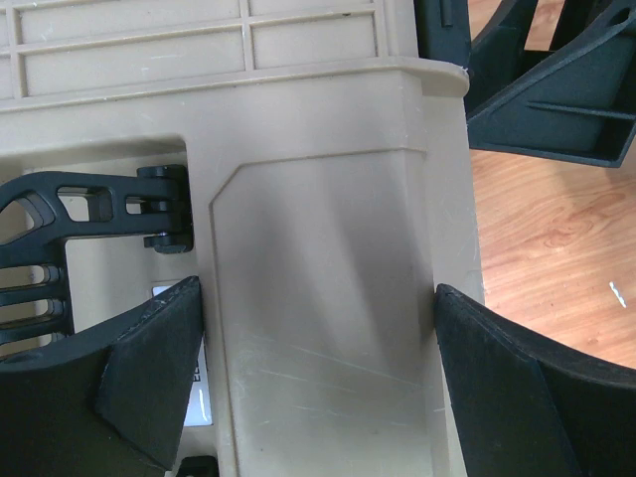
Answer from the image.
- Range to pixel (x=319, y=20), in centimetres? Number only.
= 13.1
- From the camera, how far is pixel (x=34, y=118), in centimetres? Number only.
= 13.5
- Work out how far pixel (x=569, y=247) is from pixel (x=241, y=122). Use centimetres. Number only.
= 33.0
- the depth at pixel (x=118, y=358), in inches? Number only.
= 3.2
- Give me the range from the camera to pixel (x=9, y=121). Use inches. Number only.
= 5.3
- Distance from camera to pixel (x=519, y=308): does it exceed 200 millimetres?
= Yes.
